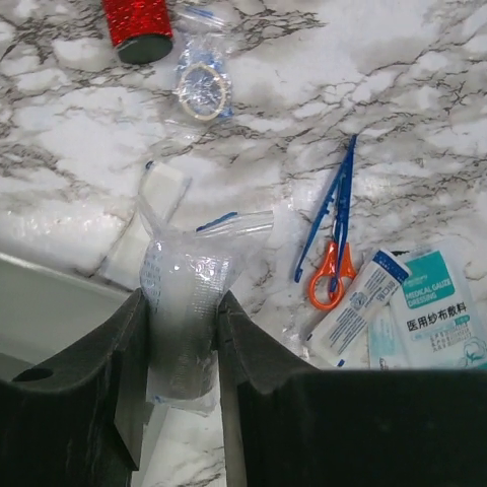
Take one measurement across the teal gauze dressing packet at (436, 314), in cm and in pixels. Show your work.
True size ≈ 5.9 cm
Endpoints: (395, 329), (473, 302)
Size in the image = √((473 - 395)² + (329 - 302)²) = 83 px
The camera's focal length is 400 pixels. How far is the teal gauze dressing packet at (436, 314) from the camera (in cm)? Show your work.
Depth = focal length · true size / size in the image = 400 · 5.9 / 83 = 28.4 cm
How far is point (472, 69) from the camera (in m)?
0.280
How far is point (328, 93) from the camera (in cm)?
27.4
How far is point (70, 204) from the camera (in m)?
0.265
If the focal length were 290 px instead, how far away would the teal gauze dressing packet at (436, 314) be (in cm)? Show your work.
Depth = focal length · true size / size in the image = 290 · 5.9 / 83 = 20.6 cm
